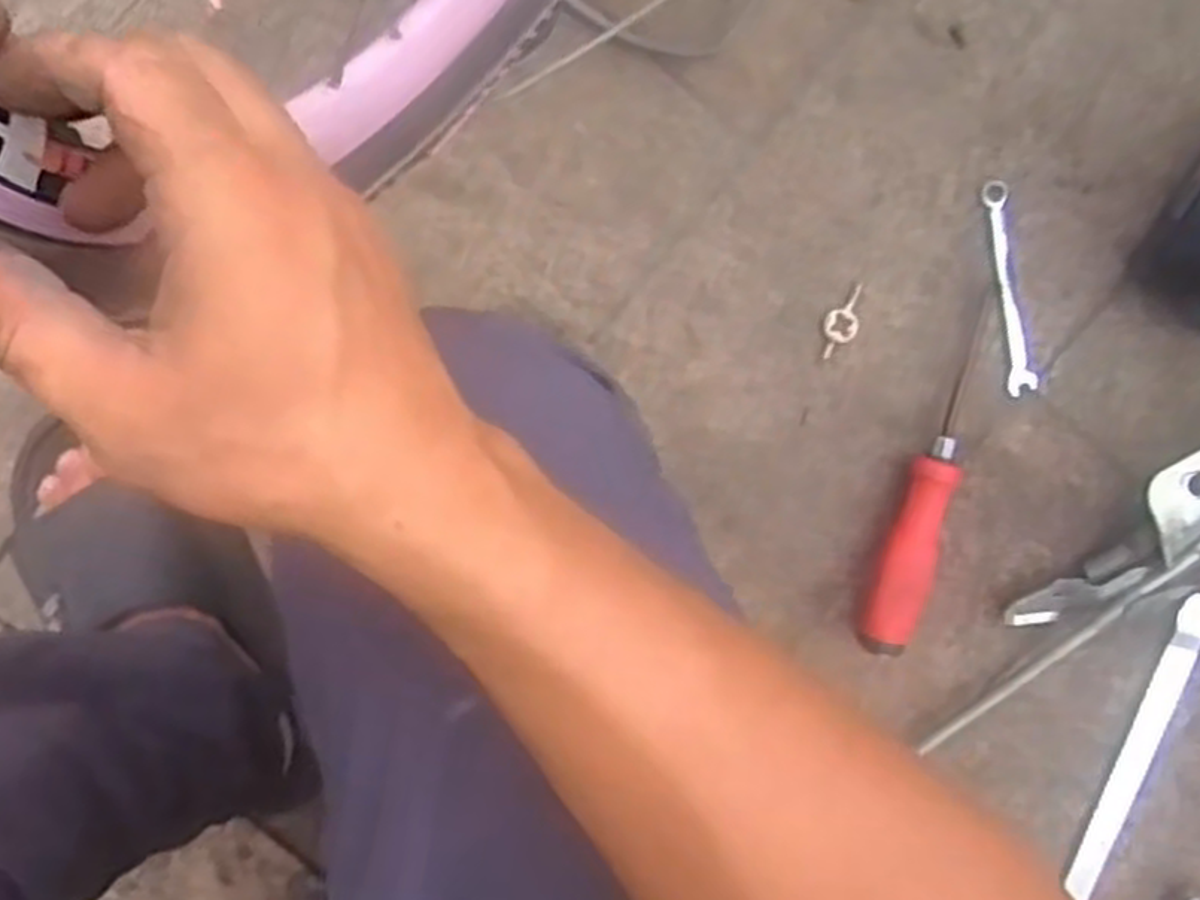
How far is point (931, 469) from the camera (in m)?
0.61
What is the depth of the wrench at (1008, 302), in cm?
61.7
